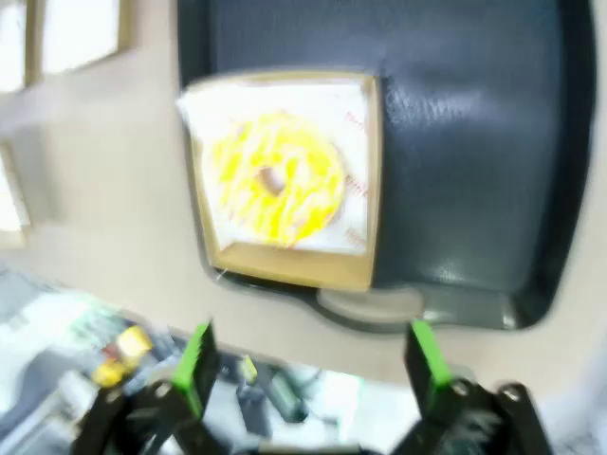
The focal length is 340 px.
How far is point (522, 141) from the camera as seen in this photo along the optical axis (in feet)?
0.640

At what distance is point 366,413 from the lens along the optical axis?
0.501m

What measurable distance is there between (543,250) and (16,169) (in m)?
0.699

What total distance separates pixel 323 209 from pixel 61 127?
358 millimetres

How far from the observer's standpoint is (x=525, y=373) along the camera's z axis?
0.868 feet

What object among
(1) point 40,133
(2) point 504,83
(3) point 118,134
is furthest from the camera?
(1) point 40,133

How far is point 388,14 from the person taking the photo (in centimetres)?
19.0

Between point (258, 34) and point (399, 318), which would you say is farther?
point (399, 318)

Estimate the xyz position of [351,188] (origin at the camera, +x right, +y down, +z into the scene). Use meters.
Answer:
(0.031, -0.031, 0.224)

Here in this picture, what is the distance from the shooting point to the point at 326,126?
213 millimetres

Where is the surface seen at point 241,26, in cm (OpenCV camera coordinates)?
(-4.7, -15.8, 22.3)

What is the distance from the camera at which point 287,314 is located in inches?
12.99

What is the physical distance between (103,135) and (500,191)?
37.9 centimetres

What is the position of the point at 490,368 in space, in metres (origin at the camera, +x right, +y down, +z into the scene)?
(0.176, 0.125, 0.275)

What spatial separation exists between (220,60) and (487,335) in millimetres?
320

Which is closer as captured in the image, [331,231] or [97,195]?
[331,231]

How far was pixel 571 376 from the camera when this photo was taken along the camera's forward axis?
0.248m

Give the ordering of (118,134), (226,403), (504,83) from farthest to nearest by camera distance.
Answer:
1. (226,403)
2. (118,134)
3. (504,83)

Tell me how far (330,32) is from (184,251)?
0.252 m

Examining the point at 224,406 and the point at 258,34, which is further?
the point at 224,406

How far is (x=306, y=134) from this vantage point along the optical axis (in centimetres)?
21.4

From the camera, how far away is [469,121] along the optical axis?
20.3 cm

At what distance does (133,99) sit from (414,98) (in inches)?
10.08
